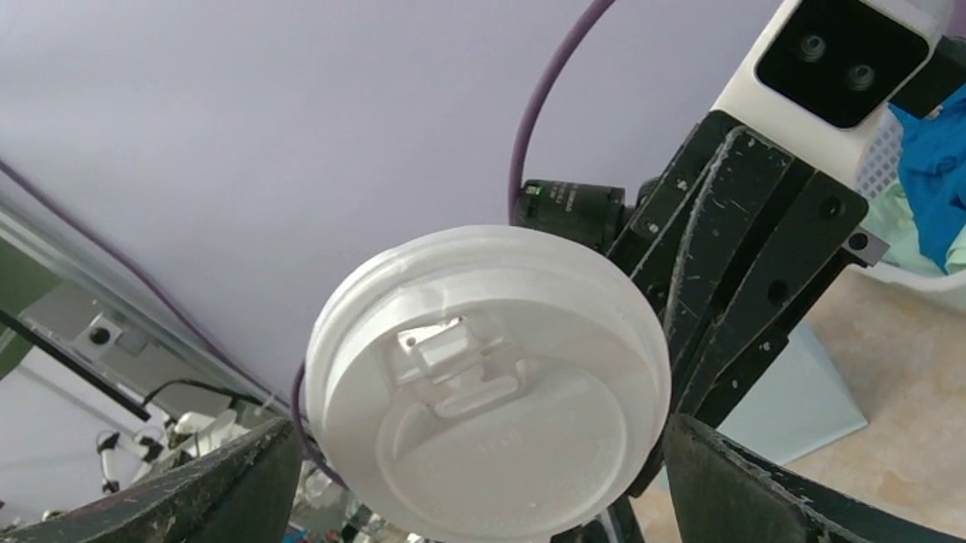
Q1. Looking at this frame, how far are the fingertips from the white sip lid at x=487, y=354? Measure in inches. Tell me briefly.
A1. Measured from the fingertips, the white sip lid at x=487, y=354 is 1.1 in away.

